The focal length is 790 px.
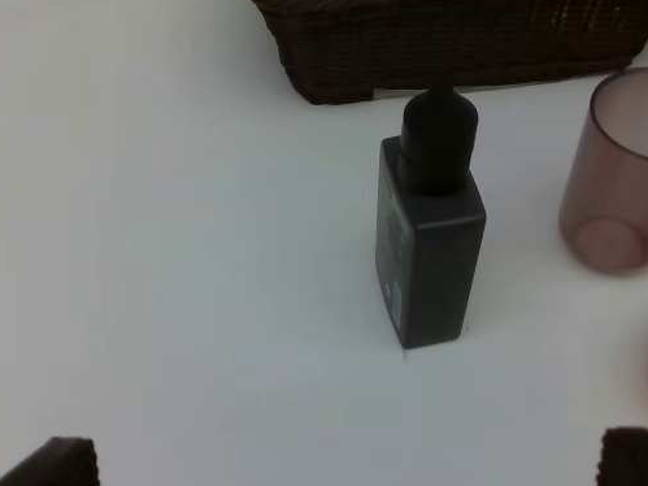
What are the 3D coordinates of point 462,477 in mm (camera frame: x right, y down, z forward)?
(67, 113, 382)

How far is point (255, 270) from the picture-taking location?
0.465 metres

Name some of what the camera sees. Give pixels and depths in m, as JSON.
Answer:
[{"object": "pump bottle", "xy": [430, 234], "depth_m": 0.351}, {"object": "cup", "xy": [643, 169], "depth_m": 0.379}]

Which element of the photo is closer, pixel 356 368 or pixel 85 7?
pixel 356 368

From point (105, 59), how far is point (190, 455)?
0.334 m

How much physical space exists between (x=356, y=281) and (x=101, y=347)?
0.483 ft

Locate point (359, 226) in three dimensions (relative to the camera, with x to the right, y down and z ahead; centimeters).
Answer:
(2.2, -1.0, 48.6)

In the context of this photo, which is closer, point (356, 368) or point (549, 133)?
point (356, 368)

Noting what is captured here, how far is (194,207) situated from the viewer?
1.636 ft

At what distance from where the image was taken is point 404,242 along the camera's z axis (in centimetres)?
37.0

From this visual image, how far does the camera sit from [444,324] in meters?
0.415

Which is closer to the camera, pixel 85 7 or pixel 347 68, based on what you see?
pixel 347 68

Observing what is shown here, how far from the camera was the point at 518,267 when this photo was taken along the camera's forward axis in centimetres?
46.5

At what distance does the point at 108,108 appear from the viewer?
56.1cm

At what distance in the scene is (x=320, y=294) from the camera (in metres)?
0.453

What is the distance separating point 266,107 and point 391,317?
0.657ft

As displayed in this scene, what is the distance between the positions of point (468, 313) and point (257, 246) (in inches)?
5.17

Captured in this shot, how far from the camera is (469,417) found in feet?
1.320
